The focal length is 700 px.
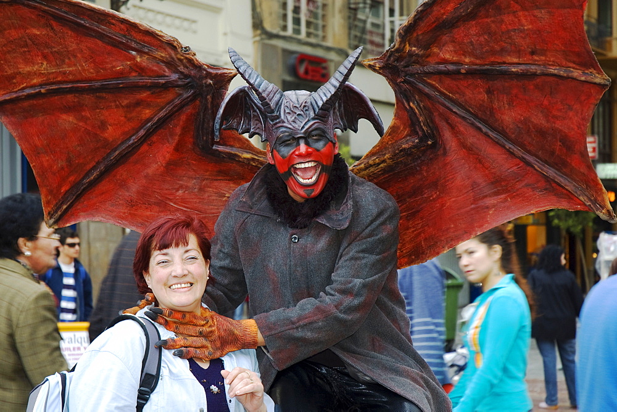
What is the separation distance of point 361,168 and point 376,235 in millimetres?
651

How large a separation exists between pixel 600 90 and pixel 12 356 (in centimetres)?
288

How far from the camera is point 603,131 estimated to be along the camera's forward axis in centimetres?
2398

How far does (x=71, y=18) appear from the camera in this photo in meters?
3.03

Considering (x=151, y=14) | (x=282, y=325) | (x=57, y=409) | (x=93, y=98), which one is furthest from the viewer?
(x=151, y=14)

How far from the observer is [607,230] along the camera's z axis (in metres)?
22.0

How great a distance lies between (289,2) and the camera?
1419cm

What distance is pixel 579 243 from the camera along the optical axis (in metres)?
20.8

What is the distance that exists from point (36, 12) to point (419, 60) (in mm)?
1658

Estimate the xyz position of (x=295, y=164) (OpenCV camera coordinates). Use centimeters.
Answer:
(-5, -16, 276)

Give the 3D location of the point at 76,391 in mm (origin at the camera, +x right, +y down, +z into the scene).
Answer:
(-696, 559, 2111)

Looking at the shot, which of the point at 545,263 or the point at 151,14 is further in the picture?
the point at 151,14

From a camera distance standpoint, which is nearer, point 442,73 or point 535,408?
point 442,73

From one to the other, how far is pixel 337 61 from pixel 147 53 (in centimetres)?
1227

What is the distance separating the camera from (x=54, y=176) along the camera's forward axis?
3.37 metres

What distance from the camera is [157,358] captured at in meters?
2.24

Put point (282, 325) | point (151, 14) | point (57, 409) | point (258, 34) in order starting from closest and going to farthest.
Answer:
point (57, 409) → point (282, 325) → point (151, 14) → point (258, 34)

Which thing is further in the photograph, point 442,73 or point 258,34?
point 258,34

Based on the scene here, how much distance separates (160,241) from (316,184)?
0.69 meters

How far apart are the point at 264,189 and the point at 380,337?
79 centimetres

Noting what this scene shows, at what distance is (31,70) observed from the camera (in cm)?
320

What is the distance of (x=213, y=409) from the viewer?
2299mm

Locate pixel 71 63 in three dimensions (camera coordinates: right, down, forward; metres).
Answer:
(-1.08, -0.65, 3.22)
